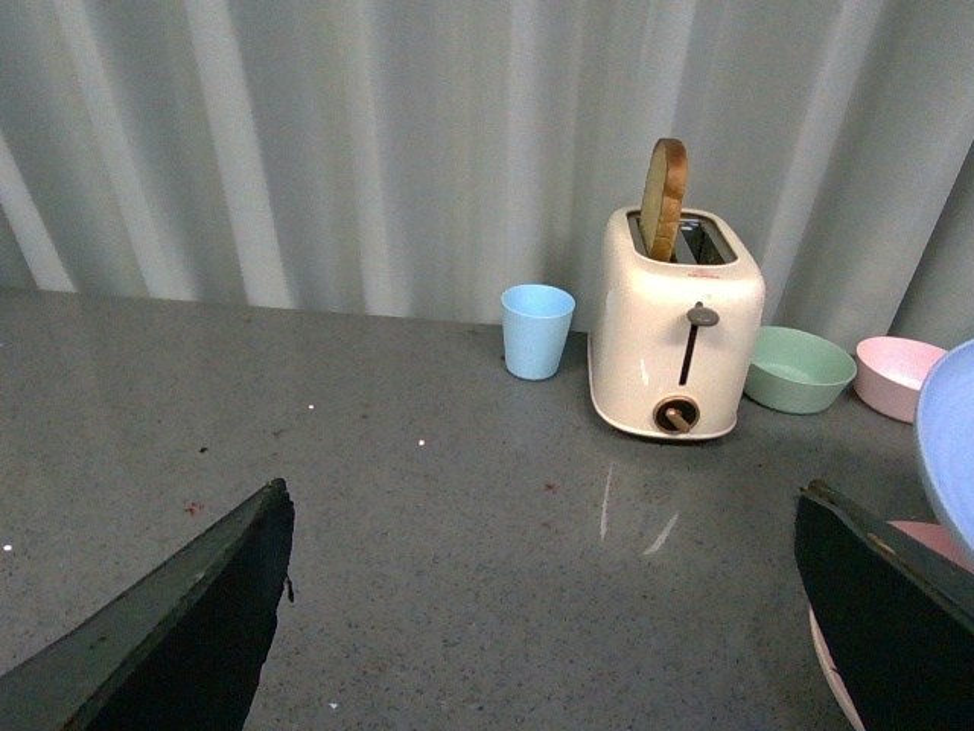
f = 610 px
For alignment with the cream toaster at (x=677, y=320), what lateral step should the arm take?
[a] right by 0.146 meters [b] left by 0.146 meters
[a]
Along the approach vector, what's the offset from the TCP to the light blue plate at (x=945, y=410)?
[a] 0.182 meters [b] 0.281 meters
[a]
In the left-right direction, how far is the light blue plate at (x=945, y=410) from the fingers?
[a] left by 0.229 meters [b] right by 0.229 meters
[b]
